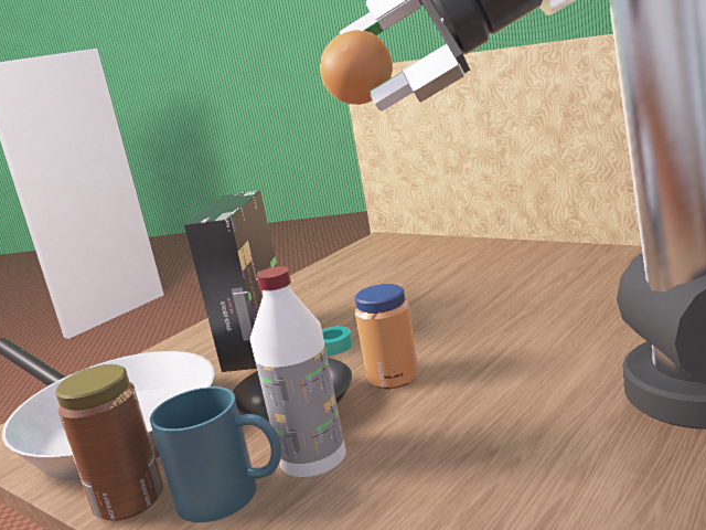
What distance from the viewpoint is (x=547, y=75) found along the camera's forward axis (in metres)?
1.152

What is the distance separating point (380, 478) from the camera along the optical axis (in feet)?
2.228

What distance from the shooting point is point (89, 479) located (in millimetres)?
673

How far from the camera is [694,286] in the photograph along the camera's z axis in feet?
2.082

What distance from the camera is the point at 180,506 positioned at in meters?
0.667

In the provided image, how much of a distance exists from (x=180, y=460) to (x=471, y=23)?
1.460 ft

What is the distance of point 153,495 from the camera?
0.698 metres

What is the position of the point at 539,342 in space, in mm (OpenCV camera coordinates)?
(232, 97, 888)

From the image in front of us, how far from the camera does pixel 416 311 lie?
1.051 metres

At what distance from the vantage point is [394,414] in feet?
2.578

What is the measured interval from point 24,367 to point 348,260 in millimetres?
590

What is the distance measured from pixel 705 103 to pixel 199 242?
0.591 metres

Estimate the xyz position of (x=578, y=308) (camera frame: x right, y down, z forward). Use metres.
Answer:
(0.304, 0.059, 0.964)

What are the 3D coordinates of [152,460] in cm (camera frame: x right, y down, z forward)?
(-19.4, 19.0, 70.1)

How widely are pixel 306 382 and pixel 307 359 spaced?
23 mm

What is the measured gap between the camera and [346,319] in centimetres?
106.9

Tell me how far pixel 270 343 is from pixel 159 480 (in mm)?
186
